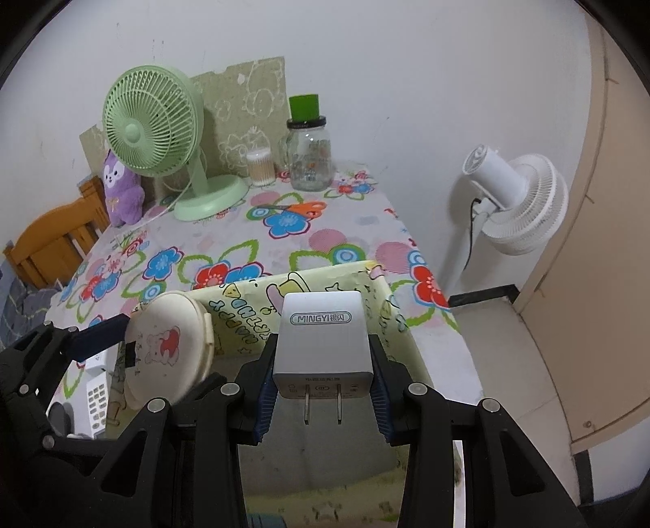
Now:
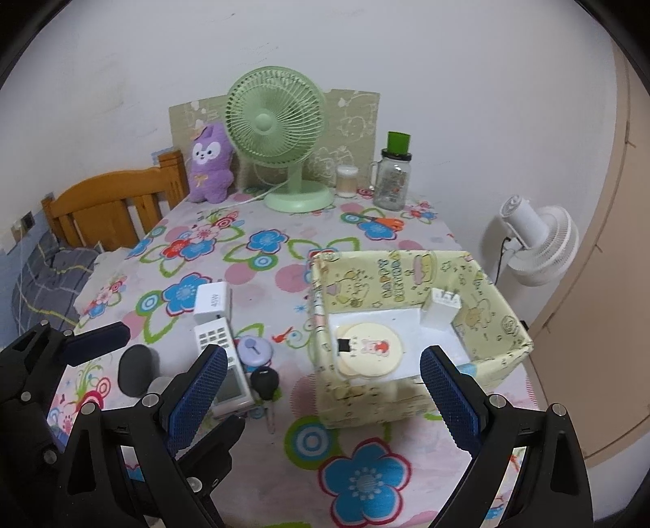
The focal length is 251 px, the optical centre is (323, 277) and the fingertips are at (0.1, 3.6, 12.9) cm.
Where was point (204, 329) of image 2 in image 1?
[92, 385]
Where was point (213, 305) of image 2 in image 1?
[97, 359]
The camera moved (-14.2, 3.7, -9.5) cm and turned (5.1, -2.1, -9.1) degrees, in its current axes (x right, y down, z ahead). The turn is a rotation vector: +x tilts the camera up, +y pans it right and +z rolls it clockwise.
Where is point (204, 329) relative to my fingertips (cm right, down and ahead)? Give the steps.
In image 1: (92, 385)
Lens distortion: too large to triangulate
Depth ≈ 27.5 cm
Right of the camera ≈ -14.3 cm
Down from the camera ≈ 6.2 cm
From the fingertips = (right, down, depth) − fingertips = (-14.3, 6.2, 27.5) − (0.1, 3.6, 12.9) = (-14.4, 2.6, 14.6) cm
Between the fingers? no
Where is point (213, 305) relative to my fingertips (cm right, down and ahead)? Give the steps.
In image 1: (97, 359)
Lens distortion: too large to triangulate
Depth ≈ 29.7 cm
Right of the camera ≈ -14.0 cm
Down from the camera ≈ 3.5 cm
From the fingertips = (right, down, depth) − fingertips = (-14.0, 3.5, 29.7) − (0.1, 3.6, 12.9) = (-14.1, -0.1, 16.8) cm
Between the fingers? no
